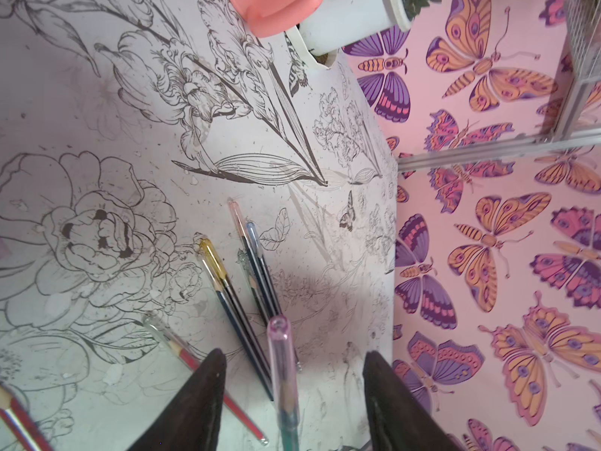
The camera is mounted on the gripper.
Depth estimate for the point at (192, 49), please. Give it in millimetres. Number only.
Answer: 225
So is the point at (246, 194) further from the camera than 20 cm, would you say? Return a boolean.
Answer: True
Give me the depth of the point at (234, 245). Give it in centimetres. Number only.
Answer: 25.9
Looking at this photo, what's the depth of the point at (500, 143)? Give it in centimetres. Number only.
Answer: 73.9
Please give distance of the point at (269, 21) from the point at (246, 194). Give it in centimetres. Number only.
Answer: 16.4
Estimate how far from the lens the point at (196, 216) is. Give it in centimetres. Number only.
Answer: 22.3
